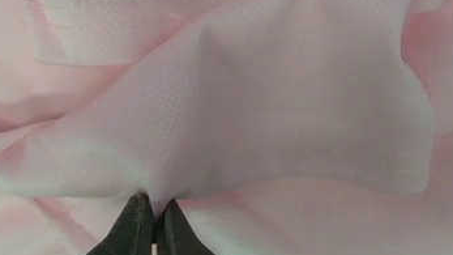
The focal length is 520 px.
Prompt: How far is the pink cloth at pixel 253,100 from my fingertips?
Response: around 4.5 centimeters

